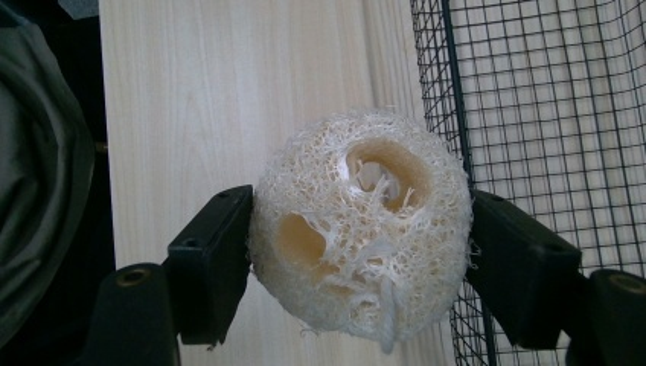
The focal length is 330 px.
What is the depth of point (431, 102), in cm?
24.4
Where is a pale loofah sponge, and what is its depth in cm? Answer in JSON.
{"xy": [361, 220], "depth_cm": 7.9}
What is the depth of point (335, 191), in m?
0.080
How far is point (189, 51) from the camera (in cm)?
26.0
